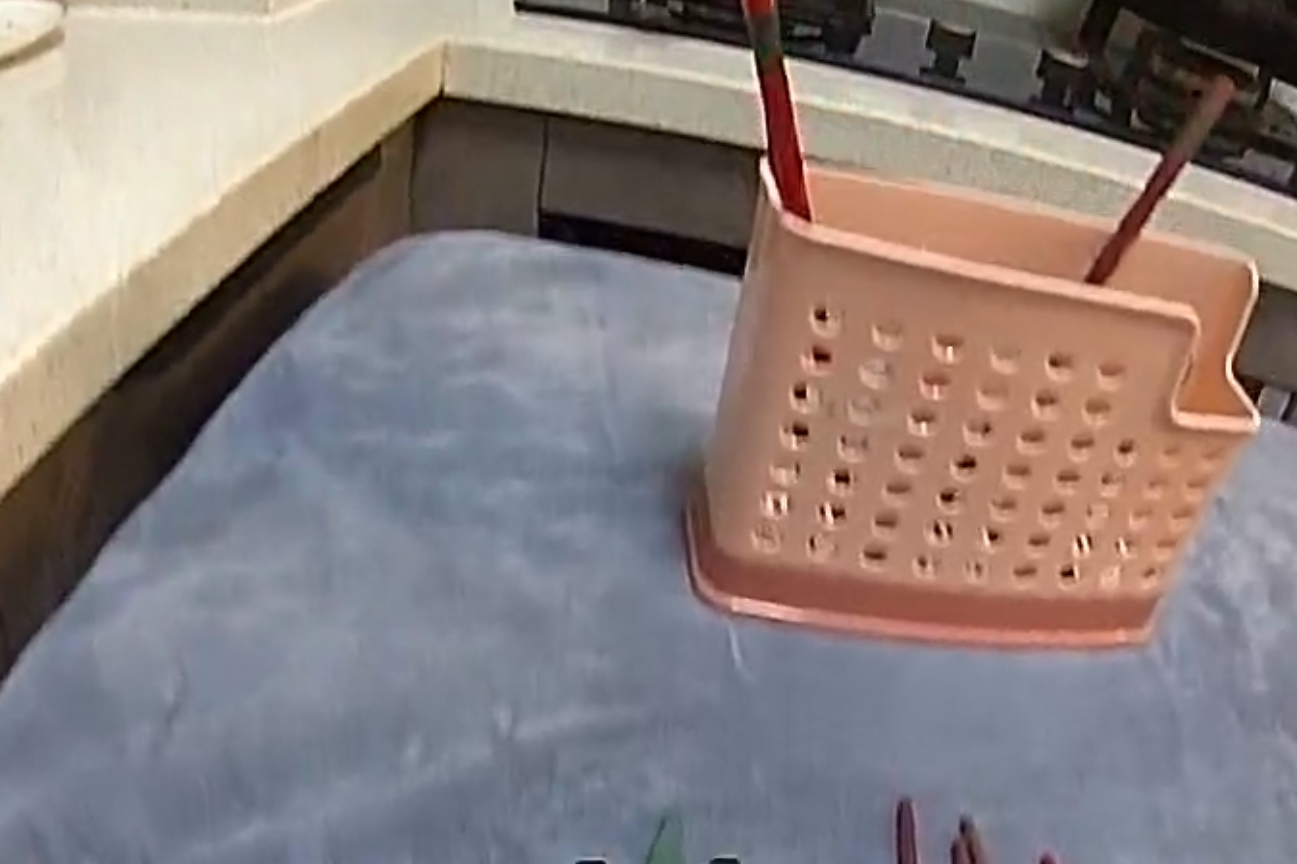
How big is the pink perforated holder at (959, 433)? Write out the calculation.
Actual size ≈ 15.7 cm
Opposite edges: (933, 639), (1031, 207)
Size in the image = √((1031 - 933)² + (639 - 207)²) = 443 px
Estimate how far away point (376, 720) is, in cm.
34.8
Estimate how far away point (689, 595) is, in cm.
41.5
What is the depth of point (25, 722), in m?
0.320
